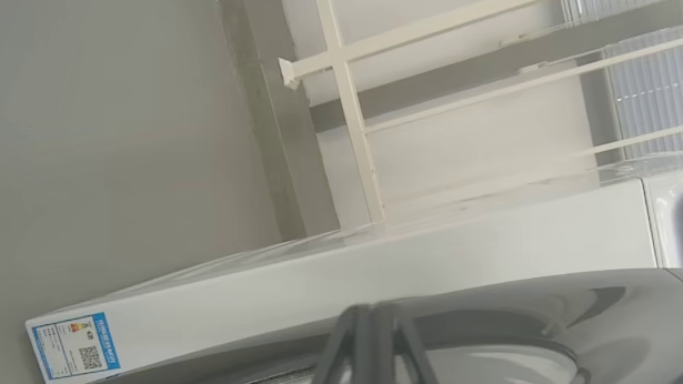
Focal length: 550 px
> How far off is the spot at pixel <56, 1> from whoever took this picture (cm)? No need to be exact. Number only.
75
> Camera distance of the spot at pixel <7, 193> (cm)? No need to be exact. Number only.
64
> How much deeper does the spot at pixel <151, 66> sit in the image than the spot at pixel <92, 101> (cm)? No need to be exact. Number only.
13
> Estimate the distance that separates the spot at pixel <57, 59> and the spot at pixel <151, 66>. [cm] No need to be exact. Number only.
18
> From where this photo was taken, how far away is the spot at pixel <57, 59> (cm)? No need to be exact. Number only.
73
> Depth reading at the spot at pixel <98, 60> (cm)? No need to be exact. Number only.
79
